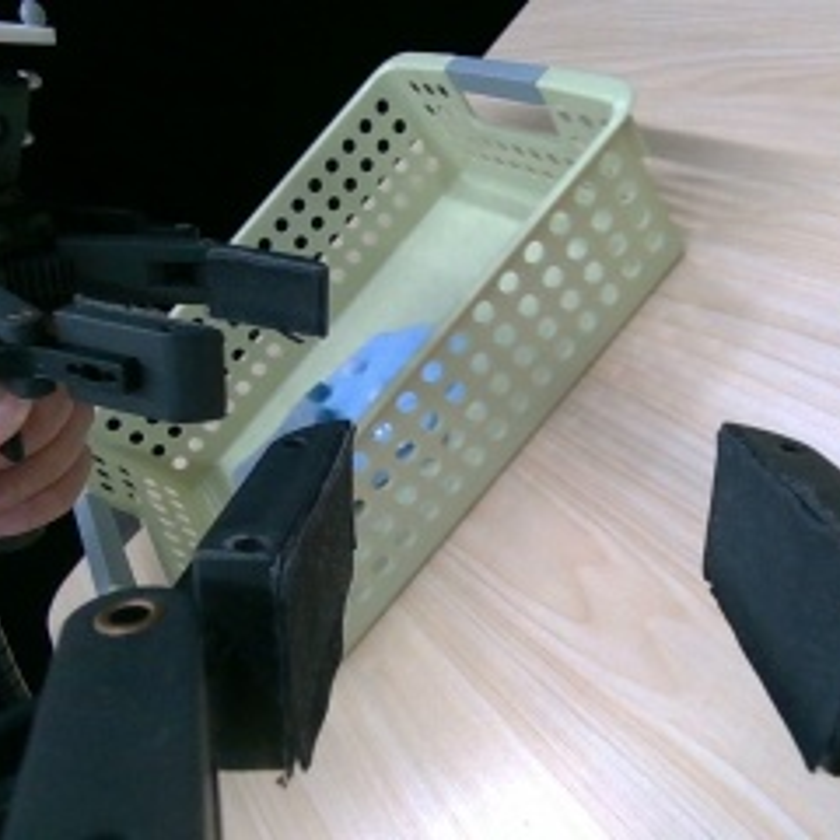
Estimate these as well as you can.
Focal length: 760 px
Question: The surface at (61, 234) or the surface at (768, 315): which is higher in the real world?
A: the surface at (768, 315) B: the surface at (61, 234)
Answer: B

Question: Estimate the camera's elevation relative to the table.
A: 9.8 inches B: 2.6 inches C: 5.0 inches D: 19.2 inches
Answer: A

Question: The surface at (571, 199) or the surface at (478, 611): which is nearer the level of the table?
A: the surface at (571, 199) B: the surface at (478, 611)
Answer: B

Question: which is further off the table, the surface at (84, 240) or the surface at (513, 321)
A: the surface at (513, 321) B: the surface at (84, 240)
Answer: B

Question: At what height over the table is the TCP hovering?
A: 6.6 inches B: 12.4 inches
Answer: A

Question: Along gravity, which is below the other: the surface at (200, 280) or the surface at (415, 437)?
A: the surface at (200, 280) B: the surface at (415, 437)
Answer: B

